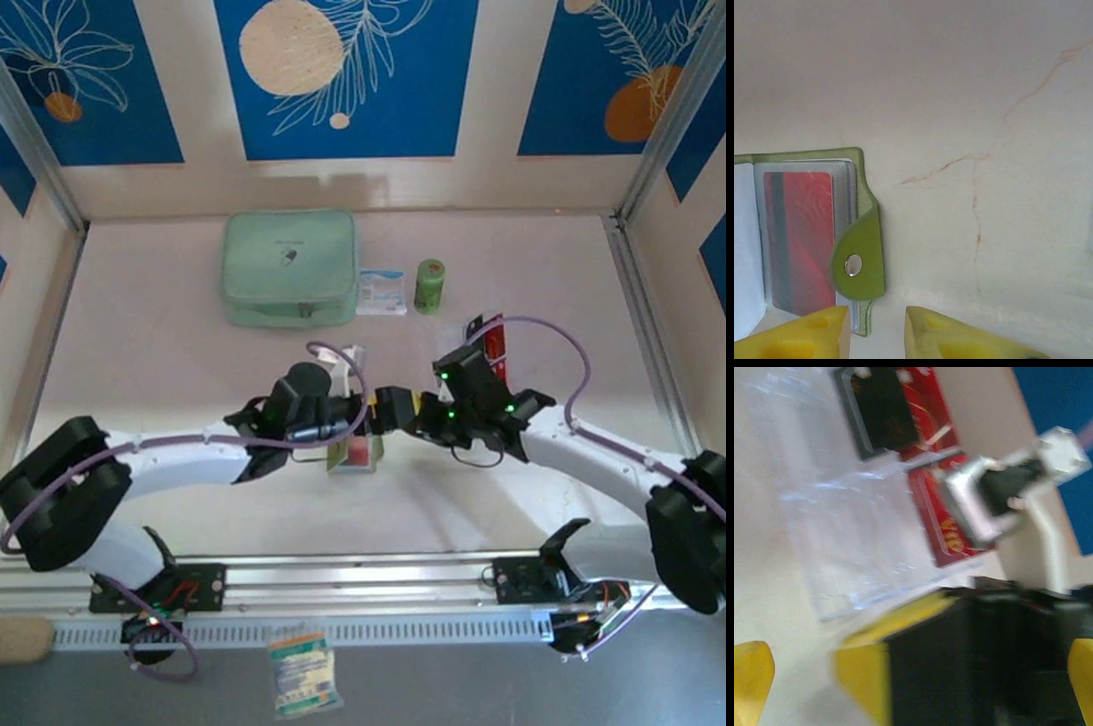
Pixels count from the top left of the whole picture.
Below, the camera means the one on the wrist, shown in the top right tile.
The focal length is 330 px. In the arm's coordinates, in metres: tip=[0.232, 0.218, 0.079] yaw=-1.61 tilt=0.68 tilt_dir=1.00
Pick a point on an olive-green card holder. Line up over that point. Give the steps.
Olive-green card holder: pixel (773, 246)
Spot straight below the gripper: (964, 260)
Error right in the picture ≈ -0.127 m
Error up in the picture ≈ -0.012 m (measured in the arm's xy plane; from this camera angle, the point appears above the landing spot)
Picture right, in the arm's axes = (cos(yaw), sin(yaw)) = (cos(-1.61), sin(-1.61)) = (-0.039, -0.999)
Picture up, in the arm's axes = (-sin(yaw), cos(yaw)) = (0.999, -0.039)
Move = error right × picture right + error up × picture up = -0.127 × (-0.039, -0.999) + (-0.012) × (0.999, -0.039) = (-0.007, 0.127) m
New position = tip + move = (0.232, 0.218) + (-0.007, 0.127) = (0.225, 0.345) m
Length of the move = √((-0.007)² + 0.127²) = 0.127 m
Lined up before moving (within 0.02 m)? 0.127 ≥ 0.02, so no
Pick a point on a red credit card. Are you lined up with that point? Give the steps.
Red credit card: pixel (800, 241)
Spot straight below the gripper: (964, 260)
Error right in the picture ≈ -0.101 m
Error up in the picture ≈ -0.005 m (measured in the arm's xy plane; from this camera angle, the point appears above the landing spot)
Picture right, in the arm's axes = (cos(yaw), sin(yaw)) = (cos(-1.61), sin(-1.61)) = (-0.039, -0.999)
Picture up, in the arm's axes = (-sin(yaw), cos(yaw)) = (0.999, -0.039)
Move = error right × picture right + error up × picture up = -0.101 × (-0.039, -0.999) + (-0.005) × (0.999, -0.039) = (-0.001, 0.101) m
New position = tip + move = (0.232, 0.218) + (-0.001, 0.101) = (0.231, 0.319) m
Length of the move = √((-0.001)² + 0.101²) = 0.101 m
Lined up (within 0.02 m)? 0.101 ≥ 0.02, so no
